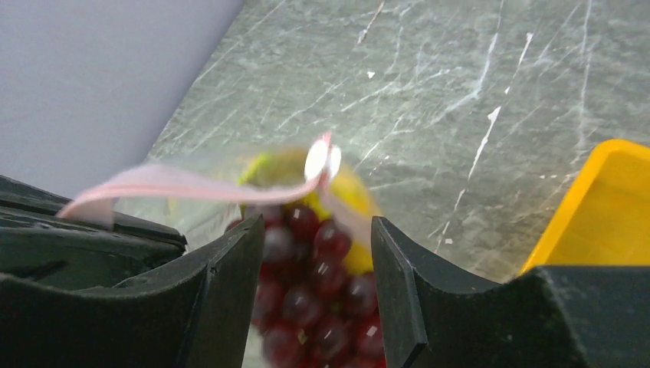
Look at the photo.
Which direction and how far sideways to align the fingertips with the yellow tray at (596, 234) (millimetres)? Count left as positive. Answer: -264
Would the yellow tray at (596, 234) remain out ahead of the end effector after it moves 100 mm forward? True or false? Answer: False.
